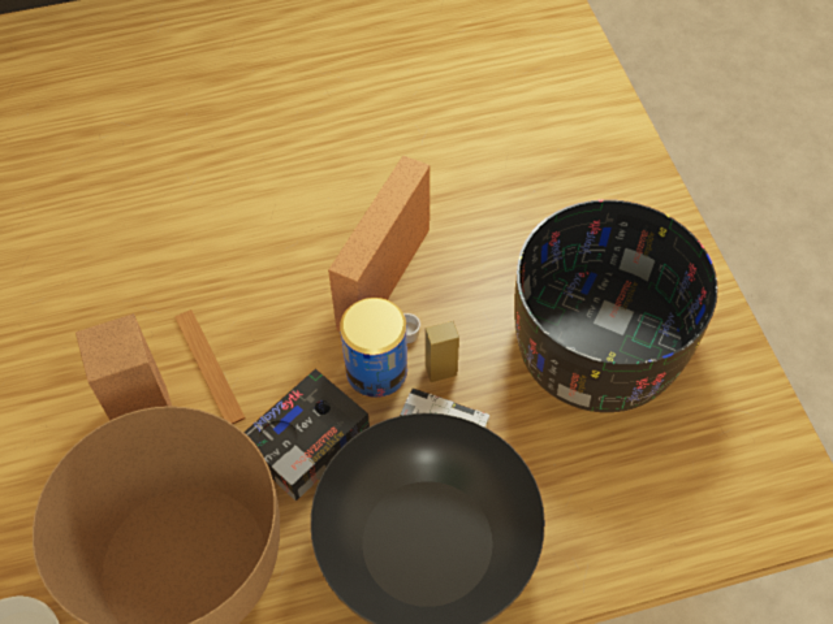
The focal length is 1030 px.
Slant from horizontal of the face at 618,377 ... 89°
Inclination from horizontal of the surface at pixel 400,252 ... 90°
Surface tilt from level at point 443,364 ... 90°
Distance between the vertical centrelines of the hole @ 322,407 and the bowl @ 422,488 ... 18.5 centimetres
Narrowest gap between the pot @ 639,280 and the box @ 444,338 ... 7.1 centimetres
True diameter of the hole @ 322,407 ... 1.8 centimetres
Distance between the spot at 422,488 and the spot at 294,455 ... 14.7 centimetres
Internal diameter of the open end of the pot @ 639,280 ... 21.8 centimetres
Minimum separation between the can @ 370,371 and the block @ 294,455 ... 2.5 centimetres
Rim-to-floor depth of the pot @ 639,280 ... 13.0 centimetres
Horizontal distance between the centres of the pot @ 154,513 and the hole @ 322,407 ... 22.0 centimetres
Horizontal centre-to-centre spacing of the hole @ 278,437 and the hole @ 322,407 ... 6.0 centimetres
